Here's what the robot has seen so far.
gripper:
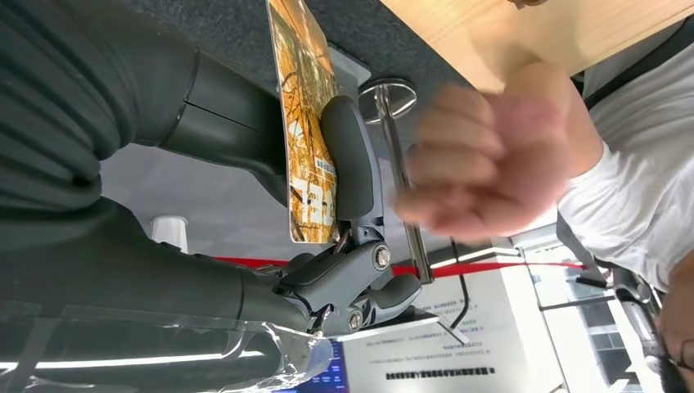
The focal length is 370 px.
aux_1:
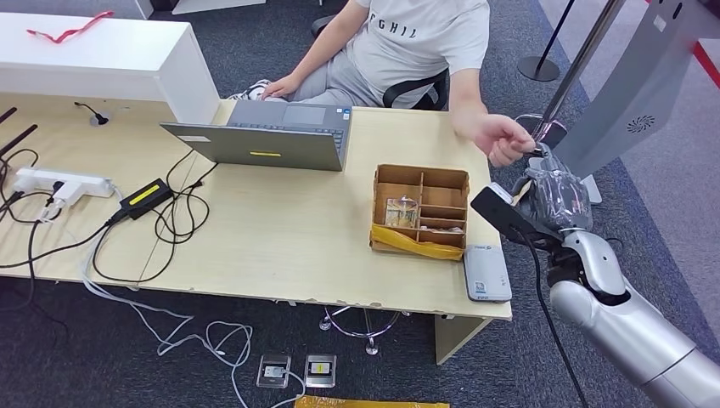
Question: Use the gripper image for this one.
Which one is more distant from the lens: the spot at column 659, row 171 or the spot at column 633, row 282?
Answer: the spot at column 633, row 282

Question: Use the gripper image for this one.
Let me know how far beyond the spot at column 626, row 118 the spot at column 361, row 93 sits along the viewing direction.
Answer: 125.1 centimeters

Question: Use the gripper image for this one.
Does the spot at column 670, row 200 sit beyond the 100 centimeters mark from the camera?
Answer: no

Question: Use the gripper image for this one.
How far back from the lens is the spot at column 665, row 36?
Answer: 62.9 centimeters

